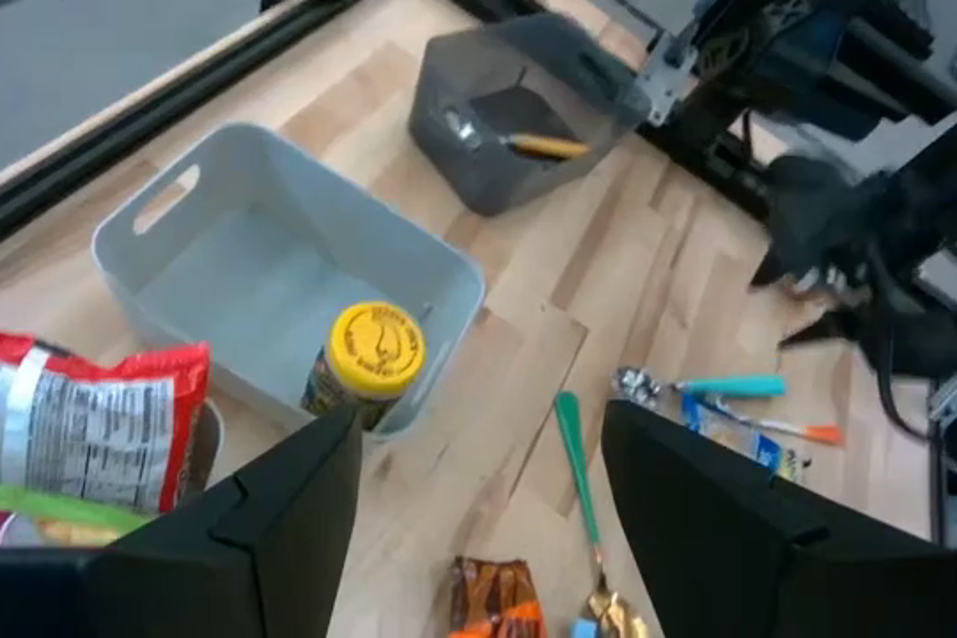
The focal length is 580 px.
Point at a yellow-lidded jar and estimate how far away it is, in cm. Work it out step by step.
Location: (376, 346)
Opposite edges: (325, 347), (412, 383)
Apparent size = sqrt((412 - 325)**2 + (383 - 347)**2) = 94 px
Real size ~ 4.6 cm
Depth = focal length * real size / apparent size = 580 * 4.6 / 94 = 28.4 cm
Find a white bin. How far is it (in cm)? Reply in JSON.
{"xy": [279, 266], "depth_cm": 40.8}
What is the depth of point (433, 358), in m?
0.369
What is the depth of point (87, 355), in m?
0.342
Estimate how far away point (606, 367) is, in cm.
47.2
